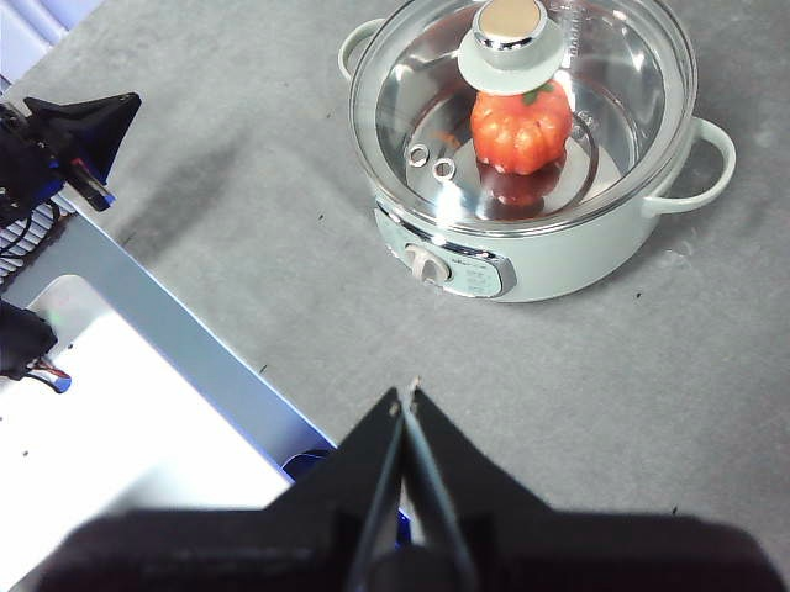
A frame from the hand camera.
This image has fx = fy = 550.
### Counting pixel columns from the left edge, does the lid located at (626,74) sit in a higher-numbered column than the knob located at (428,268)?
yes

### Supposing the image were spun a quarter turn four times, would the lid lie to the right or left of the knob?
right

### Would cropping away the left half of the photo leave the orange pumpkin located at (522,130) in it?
yes

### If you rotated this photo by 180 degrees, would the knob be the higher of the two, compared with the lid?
yes

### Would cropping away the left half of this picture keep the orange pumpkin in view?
yes

